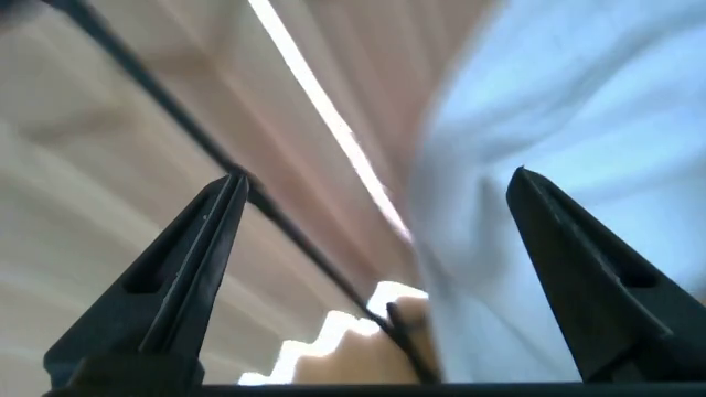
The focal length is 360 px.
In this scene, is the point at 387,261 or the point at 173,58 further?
the point at 387,261

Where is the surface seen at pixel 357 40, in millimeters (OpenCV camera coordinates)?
(15, -269, 618)

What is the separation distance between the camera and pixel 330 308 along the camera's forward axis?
1.107 metres

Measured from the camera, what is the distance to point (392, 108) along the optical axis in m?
0.718

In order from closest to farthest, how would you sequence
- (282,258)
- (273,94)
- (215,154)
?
(215,154) → (273,94) → (282,258)

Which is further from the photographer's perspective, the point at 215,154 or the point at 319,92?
the point at 319,92

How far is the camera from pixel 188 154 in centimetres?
65.0

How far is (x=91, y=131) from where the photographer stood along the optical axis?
0.566 meters

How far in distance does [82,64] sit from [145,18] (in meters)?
0.114

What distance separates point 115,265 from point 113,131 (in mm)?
302

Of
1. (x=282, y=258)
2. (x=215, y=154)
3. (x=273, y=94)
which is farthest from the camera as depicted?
(x=282, y=258)

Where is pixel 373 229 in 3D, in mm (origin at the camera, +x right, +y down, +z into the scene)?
(63, 88, 944)

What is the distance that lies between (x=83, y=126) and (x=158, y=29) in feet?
0.638

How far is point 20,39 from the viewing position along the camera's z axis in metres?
0.472

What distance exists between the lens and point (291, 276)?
3.114 ft

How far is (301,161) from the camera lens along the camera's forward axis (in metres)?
0.755

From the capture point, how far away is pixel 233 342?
102.5 centimetres

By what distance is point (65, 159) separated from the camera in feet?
1.879

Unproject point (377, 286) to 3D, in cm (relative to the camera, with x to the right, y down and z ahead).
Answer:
(9.1, 28.7, 114.7)

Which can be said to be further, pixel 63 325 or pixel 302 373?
pixel 302 373

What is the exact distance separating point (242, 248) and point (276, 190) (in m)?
0.172

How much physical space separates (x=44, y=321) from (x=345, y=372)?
2.594 ft

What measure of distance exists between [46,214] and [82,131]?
0.575 ft
